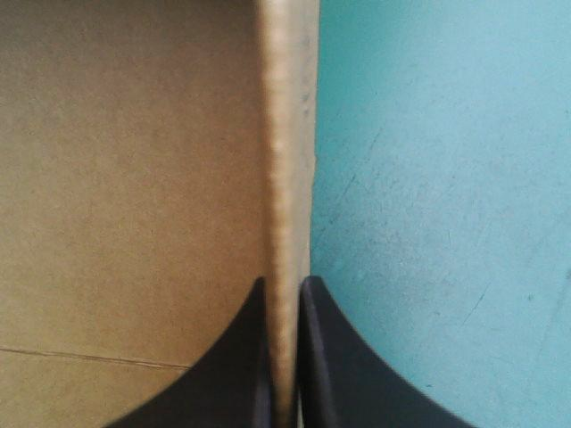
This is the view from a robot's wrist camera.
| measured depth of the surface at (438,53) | 0.447 meters |
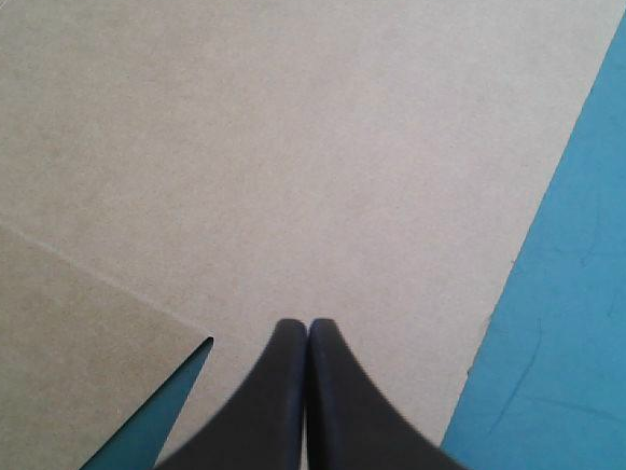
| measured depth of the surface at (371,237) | 0.236 meters |
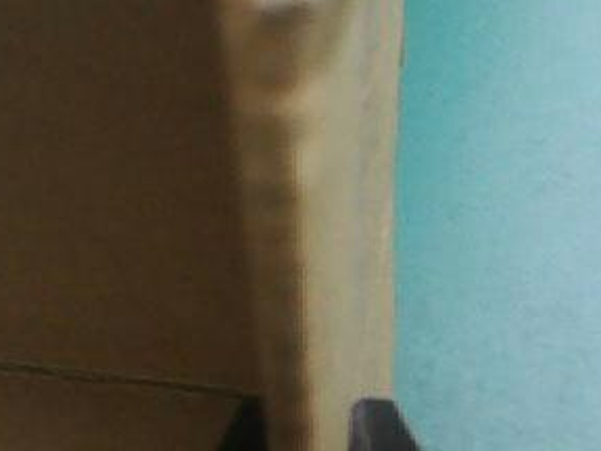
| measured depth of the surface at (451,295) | 0.301 meters |
